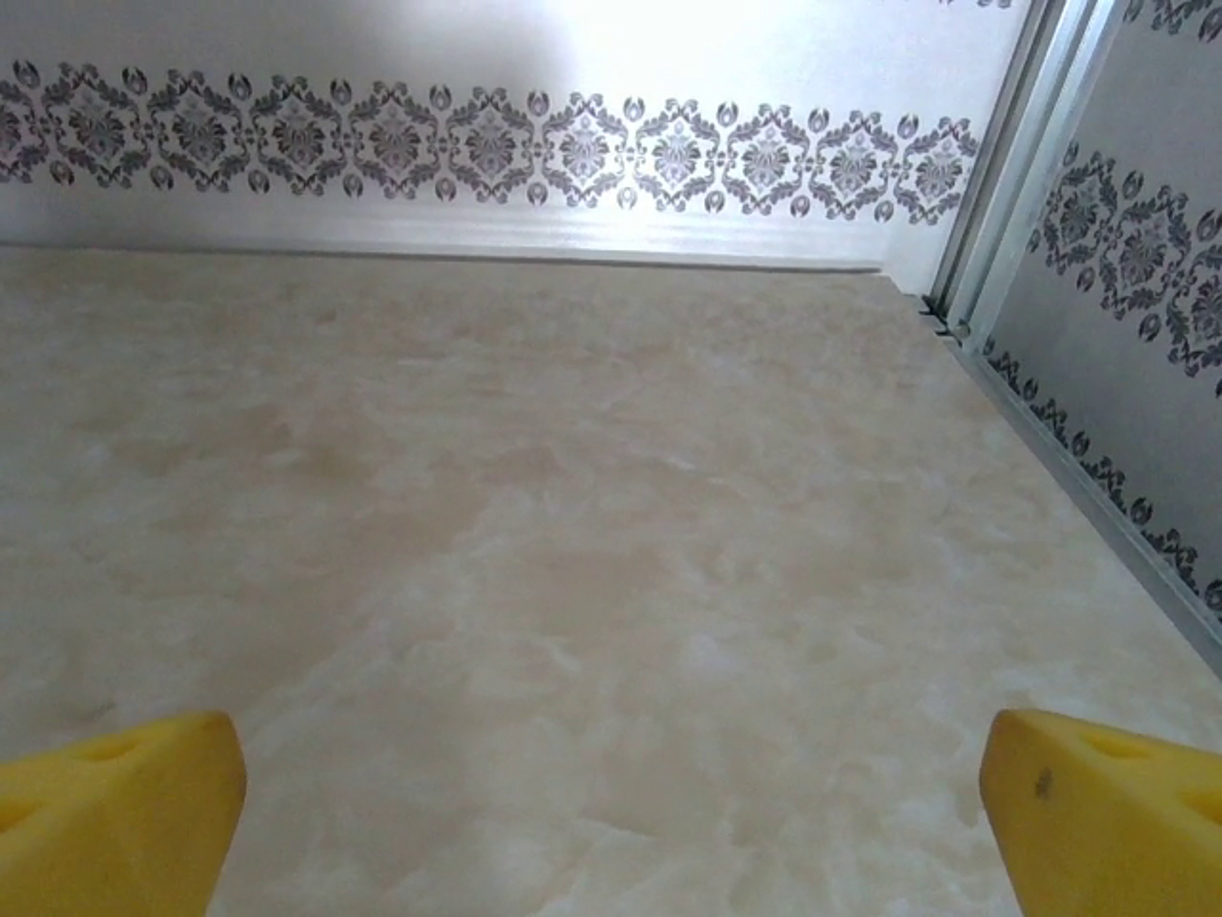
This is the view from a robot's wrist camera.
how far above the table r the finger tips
12.7 cm
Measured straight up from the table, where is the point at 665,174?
5.9 cm
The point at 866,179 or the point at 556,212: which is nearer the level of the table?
The point at 556,212
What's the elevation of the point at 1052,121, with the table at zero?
11.5 cm
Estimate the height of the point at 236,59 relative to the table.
11.4 cm
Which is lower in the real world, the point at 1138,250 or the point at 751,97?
The point at 1138,250
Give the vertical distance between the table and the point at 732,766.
0.0 cm
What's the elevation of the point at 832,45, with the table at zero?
14.2 cm
